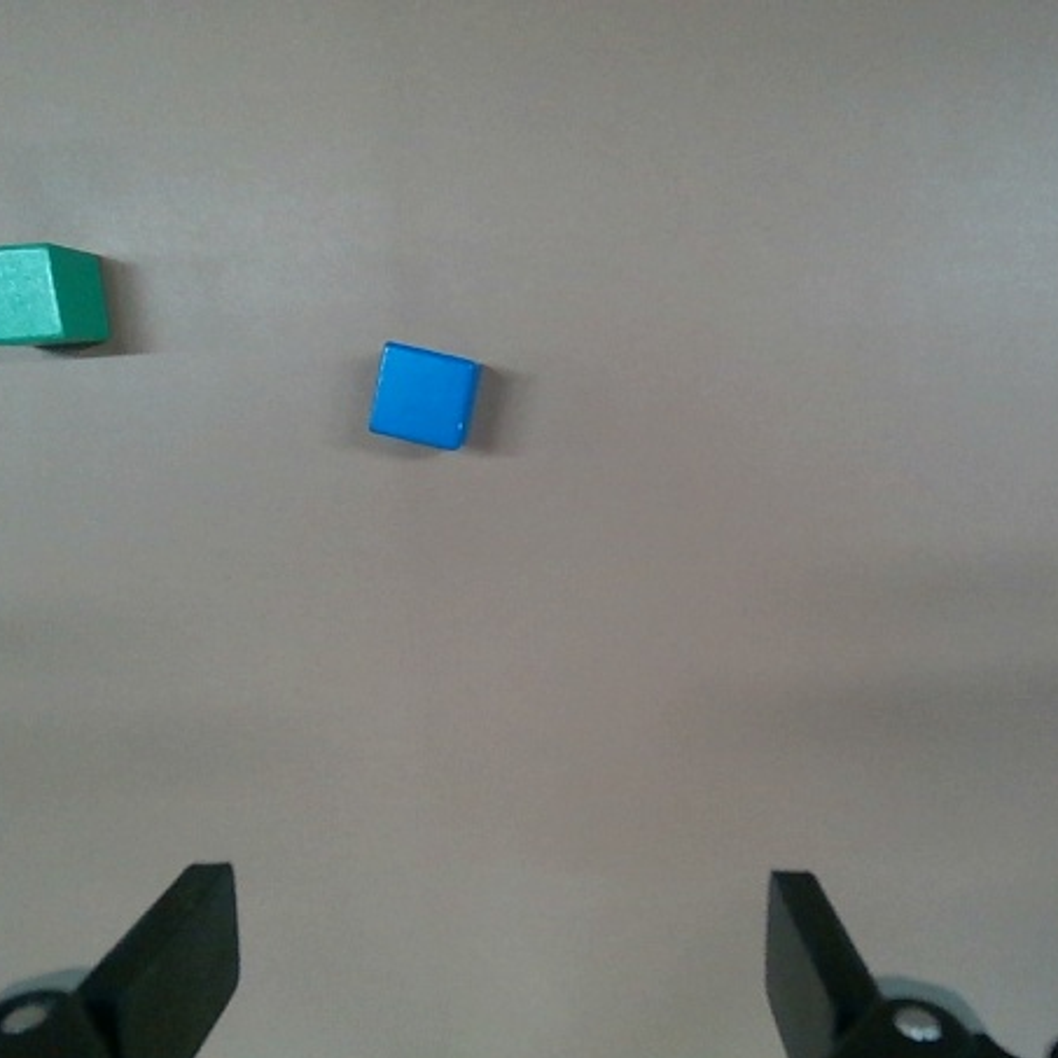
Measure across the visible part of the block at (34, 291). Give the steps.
Actual size ≈ 5.3 cm
Edge pixels: (31, 243), (38, 343)
Apparent size = √((38 − 31)² + (343 − 243)²) = 100 px
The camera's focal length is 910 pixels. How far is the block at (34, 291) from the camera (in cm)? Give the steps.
Distance from the camera = focal length × actual size ÷ apparent size = 910 × 5.3 ÷ 100 = 48.2 cm
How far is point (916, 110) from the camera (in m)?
0.50
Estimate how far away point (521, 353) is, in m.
0.53
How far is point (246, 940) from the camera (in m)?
0.61
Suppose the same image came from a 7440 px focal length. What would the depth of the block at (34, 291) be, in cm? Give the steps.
Distance from the camera = focal length × actual size ÷ apparent size = 7440 × 5.3 ÷ 100 = 394.3 cm
